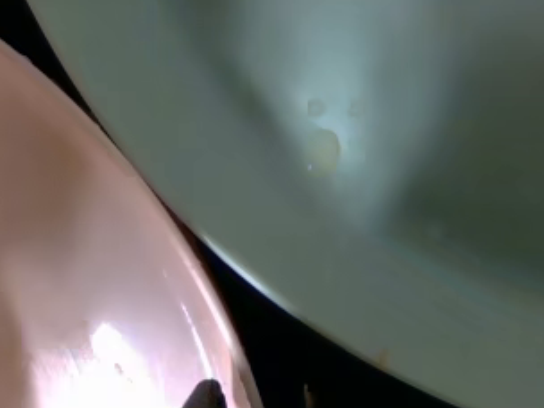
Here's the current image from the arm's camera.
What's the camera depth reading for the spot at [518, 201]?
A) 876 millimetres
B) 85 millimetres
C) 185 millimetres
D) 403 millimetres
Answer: B) 85 millimetres
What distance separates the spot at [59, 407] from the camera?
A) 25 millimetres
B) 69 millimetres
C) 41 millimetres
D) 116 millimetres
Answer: D) 116 millimetres
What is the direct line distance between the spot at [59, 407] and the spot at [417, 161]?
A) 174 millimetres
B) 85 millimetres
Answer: B) 85 millimetres
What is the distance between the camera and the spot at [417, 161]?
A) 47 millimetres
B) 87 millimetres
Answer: B) 87 millimetres
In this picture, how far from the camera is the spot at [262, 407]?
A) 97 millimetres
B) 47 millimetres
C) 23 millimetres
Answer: A) 97 millimetres
